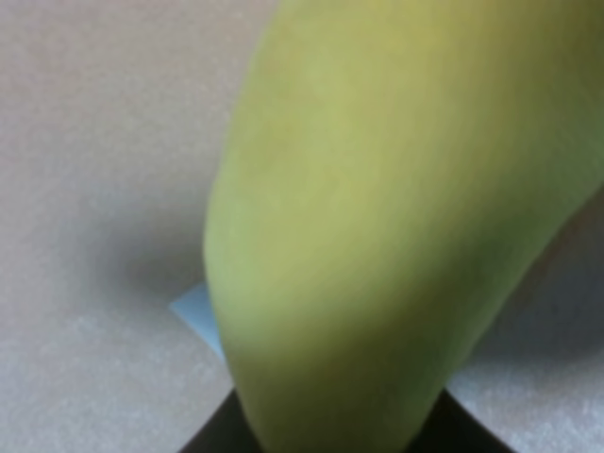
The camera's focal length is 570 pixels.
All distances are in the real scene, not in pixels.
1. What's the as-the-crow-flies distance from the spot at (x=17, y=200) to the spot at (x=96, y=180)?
Around 18 millimeters, point to point.
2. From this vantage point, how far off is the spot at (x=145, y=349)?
139 millimeters.
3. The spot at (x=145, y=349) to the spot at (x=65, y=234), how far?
They're about 34 millimeters apart.
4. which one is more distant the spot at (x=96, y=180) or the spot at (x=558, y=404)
The spot at (x=558, y=404).
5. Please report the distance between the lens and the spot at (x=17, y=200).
Roughly 124 millimeters from the viewpoint.
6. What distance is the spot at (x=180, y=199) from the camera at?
Roughly 122 millimeters from the viewpoint.
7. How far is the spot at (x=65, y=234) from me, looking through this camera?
I'd estimate 127 millimeters.
